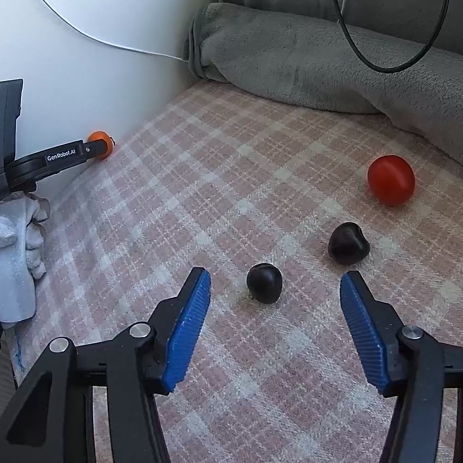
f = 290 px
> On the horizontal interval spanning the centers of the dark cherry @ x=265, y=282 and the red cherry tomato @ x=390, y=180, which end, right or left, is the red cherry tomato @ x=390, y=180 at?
Right
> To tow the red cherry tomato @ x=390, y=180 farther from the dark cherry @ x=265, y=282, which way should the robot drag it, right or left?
Right
